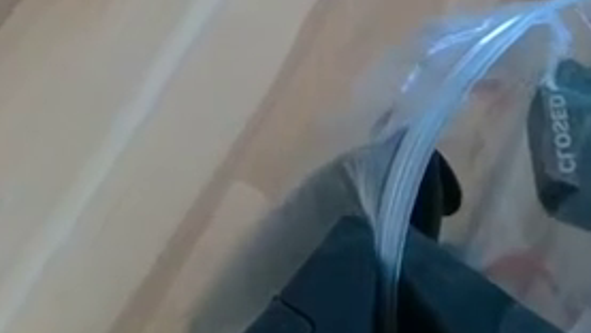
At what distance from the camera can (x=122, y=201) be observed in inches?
10.45

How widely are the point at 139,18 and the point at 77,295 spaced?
117 mm

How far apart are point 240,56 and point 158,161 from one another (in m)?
0.057

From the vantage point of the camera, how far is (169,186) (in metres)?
0.269

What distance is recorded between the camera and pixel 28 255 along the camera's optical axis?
0.255 meters

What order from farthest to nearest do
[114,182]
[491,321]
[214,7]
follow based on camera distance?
[214,7] → [114,182] → [491,321]

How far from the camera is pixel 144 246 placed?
261 mm

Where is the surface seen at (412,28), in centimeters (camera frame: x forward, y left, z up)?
(30.5, -5.2, 6.1)

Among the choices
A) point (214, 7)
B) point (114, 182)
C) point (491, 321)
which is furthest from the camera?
point (214, 7)

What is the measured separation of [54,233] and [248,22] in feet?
0.388

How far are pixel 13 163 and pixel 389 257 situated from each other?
0.215 m

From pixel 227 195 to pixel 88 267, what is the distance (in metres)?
0.058

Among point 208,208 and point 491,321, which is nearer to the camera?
point 491,321

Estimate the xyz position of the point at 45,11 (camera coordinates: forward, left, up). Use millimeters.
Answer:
(288, 106, 66)

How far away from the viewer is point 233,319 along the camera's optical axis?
25.6 centimetres

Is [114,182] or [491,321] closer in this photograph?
[491,321]

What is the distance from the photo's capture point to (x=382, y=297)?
0.084m

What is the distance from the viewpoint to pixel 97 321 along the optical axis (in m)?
0.251

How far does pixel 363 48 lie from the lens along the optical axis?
299 mm

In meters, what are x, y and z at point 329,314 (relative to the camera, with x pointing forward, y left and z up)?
(0.072, -0.003, -0.015)

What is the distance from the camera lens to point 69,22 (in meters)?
0.287

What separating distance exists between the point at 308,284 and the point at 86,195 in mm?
203
